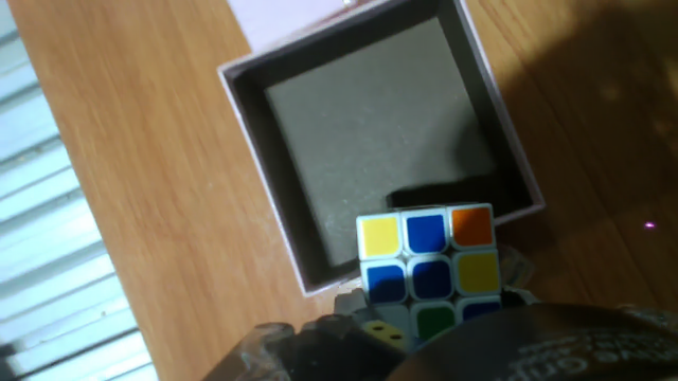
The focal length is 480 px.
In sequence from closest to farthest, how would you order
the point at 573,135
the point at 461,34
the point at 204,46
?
the point at 461,34
the point at 573,135
the point at 204,46

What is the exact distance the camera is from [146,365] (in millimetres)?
364

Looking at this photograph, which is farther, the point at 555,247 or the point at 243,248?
the point at 243,248

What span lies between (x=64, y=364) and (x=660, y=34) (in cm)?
49.6

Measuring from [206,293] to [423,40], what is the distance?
0.242m

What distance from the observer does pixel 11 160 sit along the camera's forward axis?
0.373 m

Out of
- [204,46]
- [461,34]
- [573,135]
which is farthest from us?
[204,46]

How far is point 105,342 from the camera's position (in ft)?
1.206

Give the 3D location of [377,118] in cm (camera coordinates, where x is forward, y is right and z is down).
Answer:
(34.2, 2.3, -5.4)

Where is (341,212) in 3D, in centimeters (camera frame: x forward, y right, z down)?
(34.5, -0.3, 1.3)

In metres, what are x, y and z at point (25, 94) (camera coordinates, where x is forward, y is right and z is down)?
(0.372, -0.248, -0.077)

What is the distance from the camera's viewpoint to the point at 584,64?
331 millimetres

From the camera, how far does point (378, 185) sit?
0.343 meters

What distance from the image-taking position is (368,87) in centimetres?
34.2

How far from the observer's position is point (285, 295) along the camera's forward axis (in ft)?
1.154

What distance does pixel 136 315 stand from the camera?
0.363 metres

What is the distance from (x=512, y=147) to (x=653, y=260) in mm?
145

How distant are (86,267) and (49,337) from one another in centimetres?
6.3

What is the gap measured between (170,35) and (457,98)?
0.217 m

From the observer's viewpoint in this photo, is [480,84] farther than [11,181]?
No

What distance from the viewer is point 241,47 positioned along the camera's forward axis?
35.4 centimetres

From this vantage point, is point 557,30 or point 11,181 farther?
point 11,181

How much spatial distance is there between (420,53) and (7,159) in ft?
1.067
